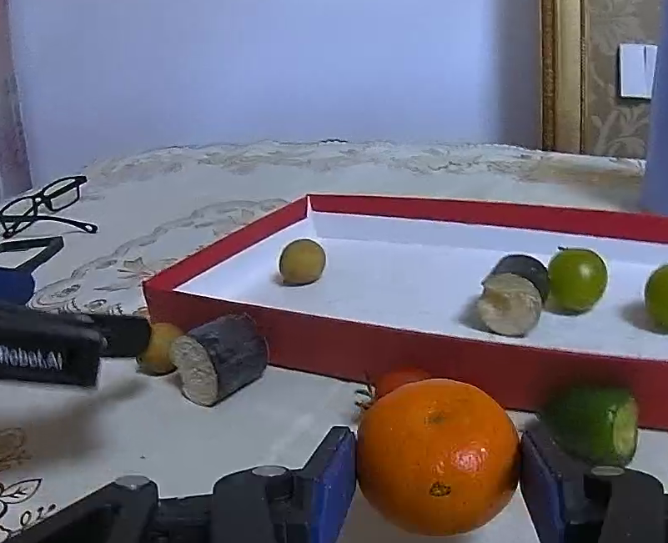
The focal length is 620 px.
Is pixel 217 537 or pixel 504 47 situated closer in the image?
pixel 217 537

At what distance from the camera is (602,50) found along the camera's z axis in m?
0.90

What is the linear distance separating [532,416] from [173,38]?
1.20 metres

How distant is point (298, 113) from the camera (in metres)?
1.20

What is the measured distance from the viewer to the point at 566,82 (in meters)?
0.92

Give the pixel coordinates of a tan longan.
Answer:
(302, 261)

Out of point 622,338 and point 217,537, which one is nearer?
point 217,537

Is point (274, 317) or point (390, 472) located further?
point (274, 317)

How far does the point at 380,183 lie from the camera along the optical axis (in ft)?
2.08

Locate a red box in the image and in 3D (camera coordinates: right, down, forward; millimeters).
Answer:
(528, 359), at (75, 34, 233)

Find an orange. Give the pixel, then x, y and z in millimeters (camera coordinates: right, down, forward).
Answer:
(437, 455), at (20, 37, 121)

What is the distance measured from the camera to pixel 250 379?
29.0 cm

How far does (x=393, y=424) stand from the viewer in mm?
130

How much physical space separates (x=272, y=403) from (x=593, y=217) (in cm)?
24.5

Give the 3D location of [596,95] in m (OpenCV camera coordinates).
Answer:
(0.421, -0.294, 0.928)

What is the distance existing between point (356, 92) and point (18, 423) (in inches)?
38.49

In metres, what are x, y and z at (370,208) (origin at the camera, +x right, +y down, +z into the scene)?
(0.027, -0.047, 0.465)

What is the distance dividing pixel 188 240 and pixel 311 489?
1.466 ft

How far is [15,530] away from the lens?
0.21m

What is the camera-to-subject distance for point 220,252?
1.319ft
